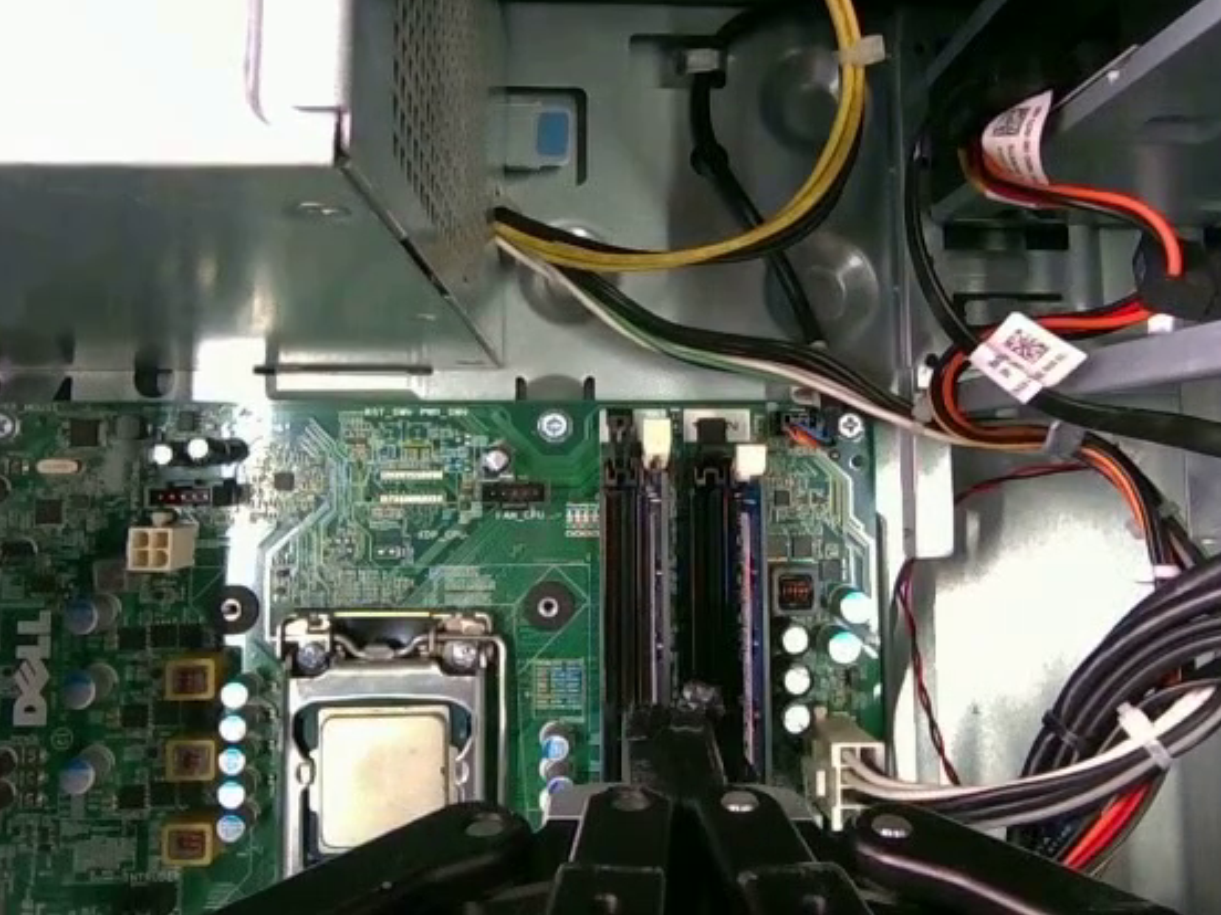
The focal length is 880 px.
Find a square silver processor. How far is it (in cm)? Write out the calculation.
Position in the image: (383, 756)
Edges: (317, 779), (450, 779)
Apparent size = 450 - 317 = 133 px
Physical size ≈ 3.0 cm
Distance from the camera = focal length · physical size / apparent size = 880 · 3.0 / 133 = 19.8 cm
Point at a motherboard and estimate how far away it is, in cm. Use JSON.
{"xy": [231, 639], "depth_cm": 20.6}
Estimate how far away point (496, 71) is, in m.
0.210
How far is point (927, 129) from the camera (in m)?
0.206
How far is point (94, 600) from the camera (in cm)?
20.5
